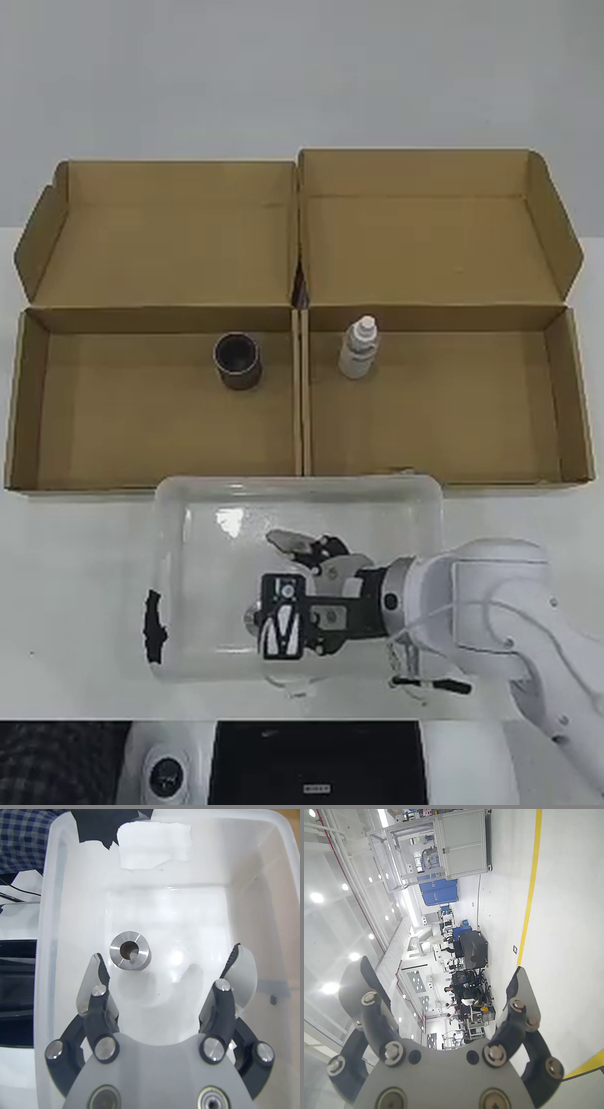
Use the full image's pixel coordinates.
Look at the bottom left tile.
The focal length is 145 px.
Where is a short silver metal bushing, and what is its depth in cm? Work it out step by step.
Pixel: (130, 951)
Edge pixels: (109, 950), (150, 950)
Span in pixels = 150 - 109 = 41 px
Actual span ≈ 3.9 cm
Distance = focal length × actual span / span in pixels = 145 × 3.9 / 41 = 13.8 cm
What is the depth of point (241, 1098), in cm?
4.5
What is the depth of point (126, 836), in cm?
12.4
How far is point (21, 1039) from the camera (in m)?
0.394
